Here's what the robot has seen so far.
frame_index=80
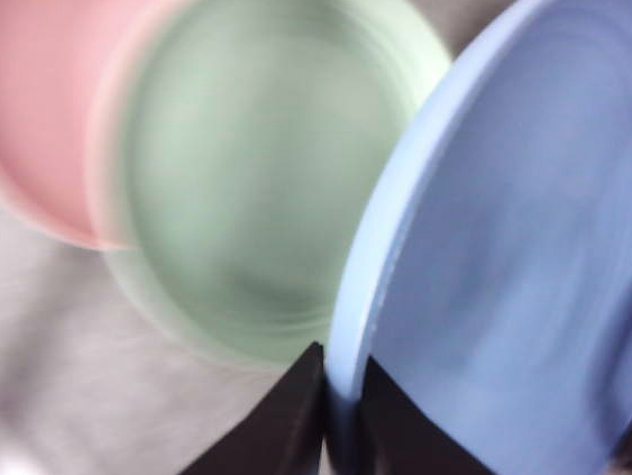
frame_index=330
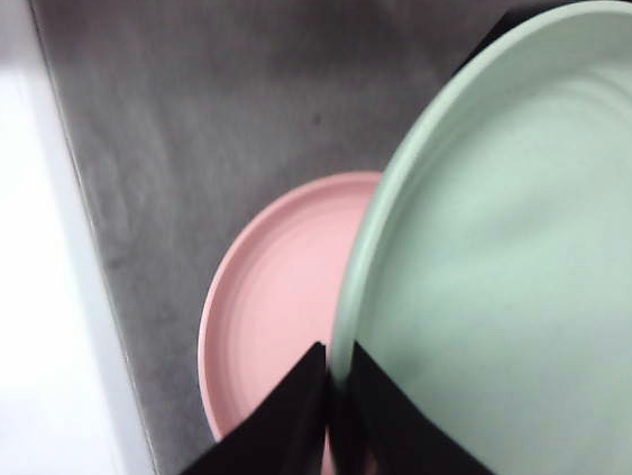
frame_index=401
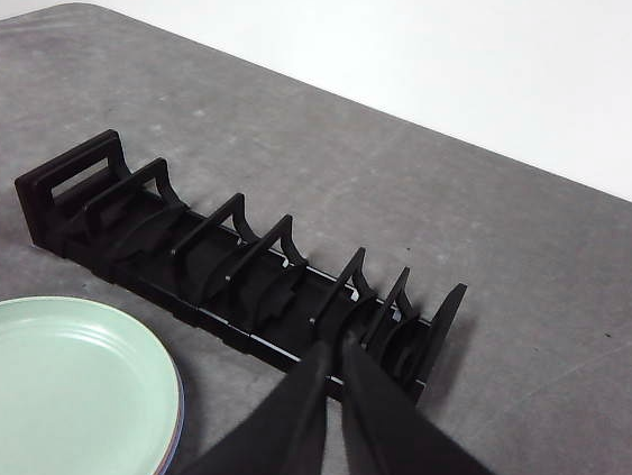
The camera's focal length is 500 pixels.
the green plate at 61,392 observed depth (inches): 15.6
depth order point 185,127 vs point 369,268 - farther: point 185,127
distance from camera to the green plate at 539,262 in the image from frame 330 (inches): 6.7
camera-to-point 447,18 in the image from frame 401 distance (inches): 28.0
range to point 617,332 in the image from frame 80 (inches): 8.0
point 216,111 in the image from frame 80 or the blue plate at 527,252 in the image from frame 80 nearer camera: blue plate at 527,252 in the image from frame 80
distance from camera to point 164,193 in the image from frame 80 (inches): 9.0
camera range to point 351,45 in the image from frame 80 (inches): 10.1
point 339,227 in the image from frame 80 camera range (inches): 11.4
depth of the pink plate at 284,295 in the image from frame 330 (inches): 11.8
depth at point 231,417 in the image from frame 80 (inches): 13.9
